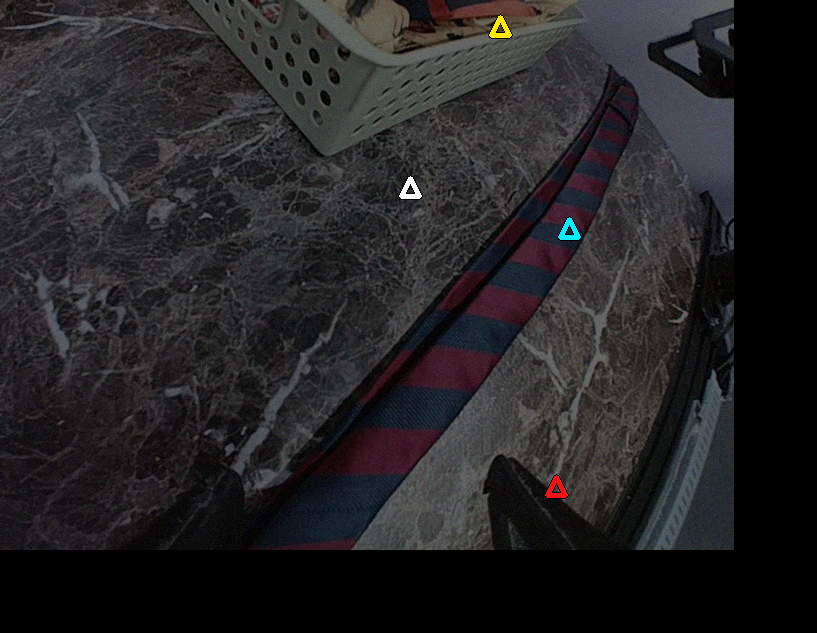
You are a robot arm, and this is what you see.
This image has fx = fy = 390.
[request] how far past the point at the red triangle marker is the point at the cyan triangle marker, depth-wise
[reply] 5 centimeters
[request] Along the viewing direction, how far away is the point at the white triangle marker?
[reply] 22 centimeters
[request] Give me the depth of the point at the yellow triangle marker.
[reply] 20 centimeters
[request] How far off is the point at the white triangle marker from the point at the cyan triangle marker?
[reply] 12 centimeters
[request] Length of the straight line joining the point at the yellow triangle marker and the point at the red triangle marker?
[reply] 29 centimeters
